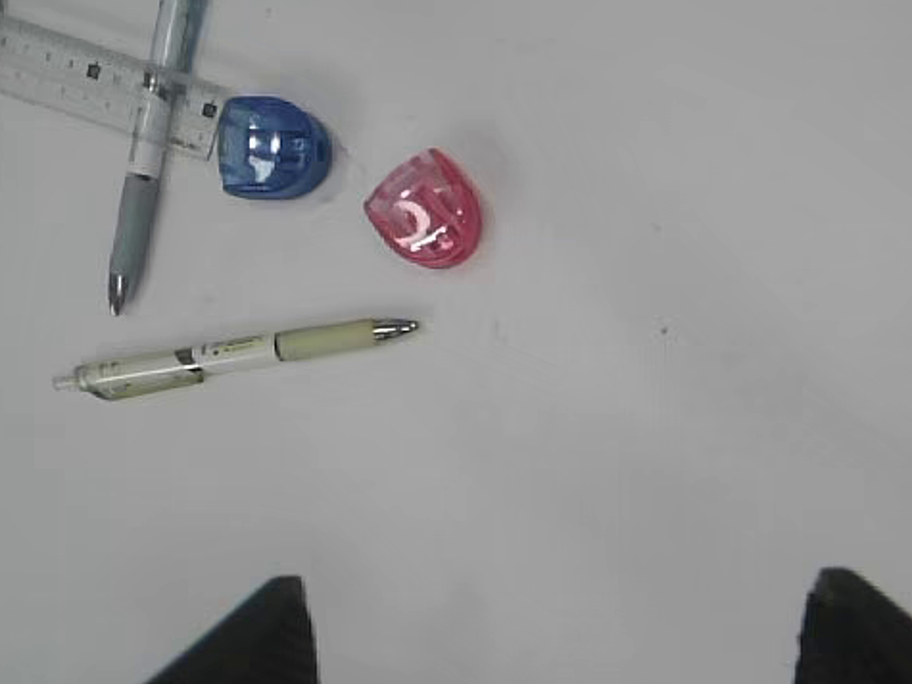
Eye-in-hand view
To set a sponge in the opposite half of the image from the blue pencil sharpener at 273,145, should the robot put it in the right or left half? right
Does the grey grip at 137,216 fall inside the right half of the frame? no
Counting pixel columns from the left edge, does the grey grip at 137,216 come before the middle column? yes
